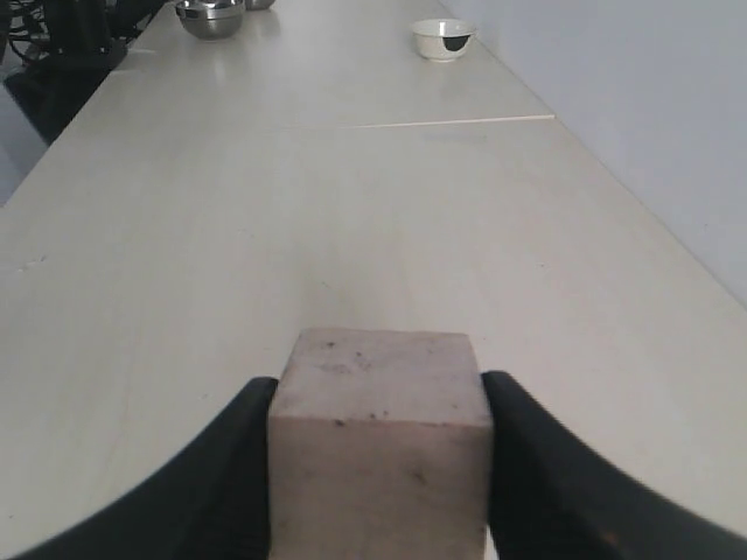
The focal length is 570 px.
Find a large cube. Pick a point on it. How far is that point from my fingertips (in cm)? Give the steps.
Where the fingertips would meet: at (378, 418), depth ≈ 12.0 cm
Large cube: at (382, 426), depth ≈ 9.7 cm
Ahead = object depth − fingertip depth = 9.7 − 12.0 = -2.3 cm
Right of the fingertips ≈ 0.0 cm
Down from the fingertips ≈ -0.5 cm
Total distance = √(ahead² + right² + down²) = √((-2.3)² + 0.0² + (-0.5)²) = 2.4 cm
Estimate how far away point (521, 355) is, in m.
0.45
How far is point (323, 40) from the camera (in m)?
1.15
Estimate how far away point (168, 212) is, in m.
0.62
